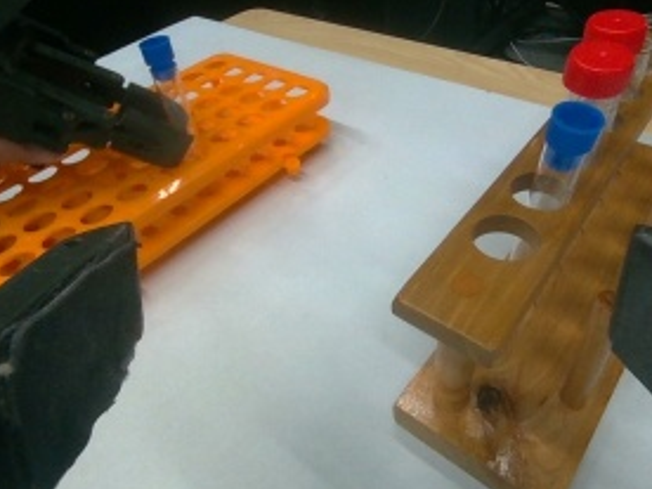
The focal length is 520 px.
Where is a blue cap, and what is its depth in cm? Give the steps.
Pixel: (575, 126)
Edge pixels: (575, 102), (575, 166)
Size in the image = 166 - 102 = 64 px
True size ≈ 2.1 cm
Distance = focal length * true size / size in the image = 520 * 2.1 / 64 = 17.1 cm
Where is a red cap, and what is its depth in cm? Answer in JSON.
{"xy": [601, 60], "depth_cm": 17.1}
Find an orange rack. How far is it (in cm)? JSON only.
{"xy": [256, 102], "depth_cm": 35.2}
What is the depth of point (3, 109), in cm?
22.7
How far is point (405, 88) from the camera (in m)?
0.442
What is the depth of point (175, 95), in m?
0.280
